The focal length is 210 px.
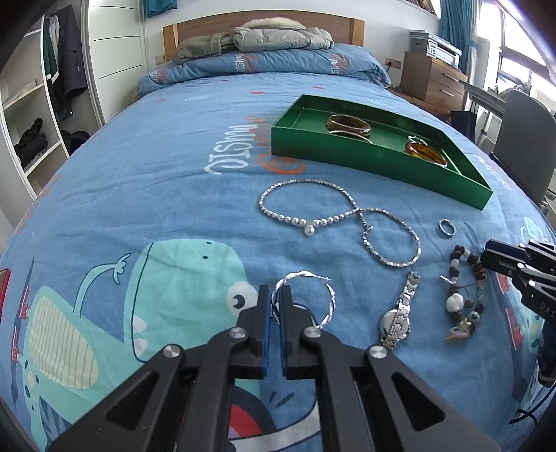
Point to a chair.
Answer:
(522, 139)

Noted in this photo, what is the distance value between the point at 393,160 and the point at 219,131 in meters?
0.25

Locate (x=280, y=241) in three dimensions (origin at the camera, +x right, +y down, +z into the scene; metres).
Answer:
(0.004, 0.006, 0.159)

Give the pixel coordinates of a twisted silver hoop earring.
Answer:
[323, 299]

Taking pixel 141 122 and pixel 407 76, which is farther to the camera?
pixel 407 76

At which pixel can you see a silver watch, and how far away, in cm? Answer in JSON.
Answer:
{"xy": [398, 320], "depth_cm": 11.7}

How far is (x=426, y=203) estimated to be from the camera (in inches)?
7.28

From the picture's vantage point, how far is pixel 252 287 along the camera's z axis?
0.14 m

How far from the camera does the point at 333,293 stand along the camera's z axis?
13.4cm

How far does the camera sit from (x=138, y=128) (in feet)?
1.26

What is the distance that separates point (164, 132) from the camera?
1.058 ft

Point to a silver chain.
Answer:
(392, 240)

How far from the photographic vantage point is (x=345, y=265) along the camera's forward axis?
146mm

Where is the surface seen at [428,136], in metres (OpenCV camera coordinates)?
(0.313, -0.198, 0.317)

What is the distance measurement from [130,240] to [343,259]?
18.1cm

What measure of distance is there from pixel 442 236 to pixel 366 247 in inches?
3.52

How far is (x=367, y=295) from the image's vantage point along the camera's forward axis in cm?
13.2

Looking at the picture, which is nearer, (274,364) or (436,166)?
(274,364)

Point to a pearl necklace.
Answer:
[302,219]

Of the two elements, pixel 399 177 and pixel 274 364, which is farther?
pixel 399 177

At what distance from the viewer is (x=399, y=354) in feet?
0.34

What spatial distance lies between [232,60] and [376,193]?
3.928ft
